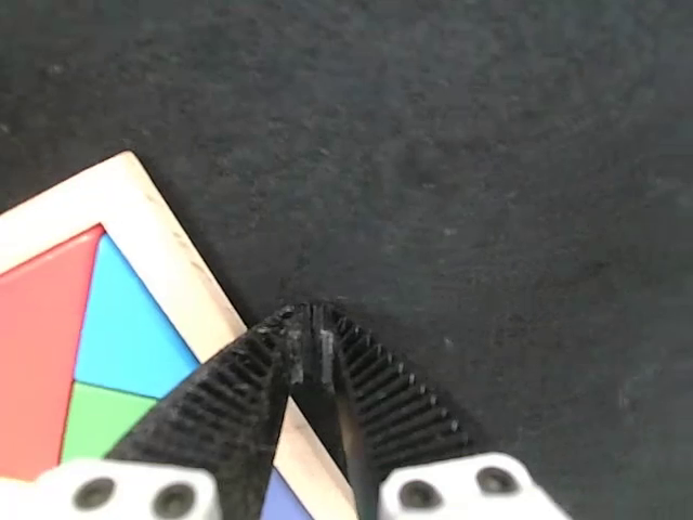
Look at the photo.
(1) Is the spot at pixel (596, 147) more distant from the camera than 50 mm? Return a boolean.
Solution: true
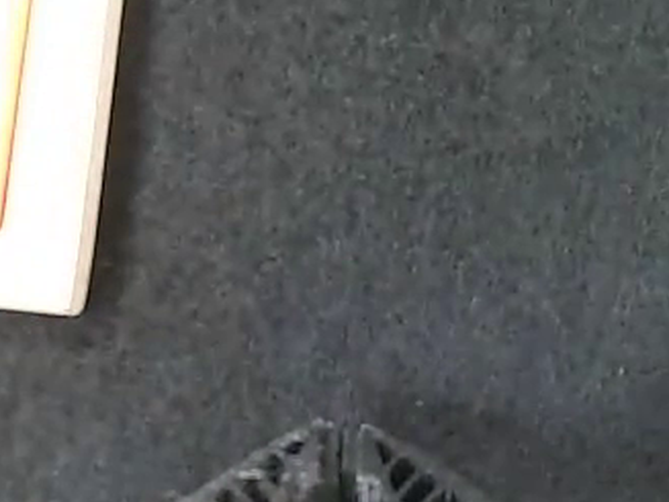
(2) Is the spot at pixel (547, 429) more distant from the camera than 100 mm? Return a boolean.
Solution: true
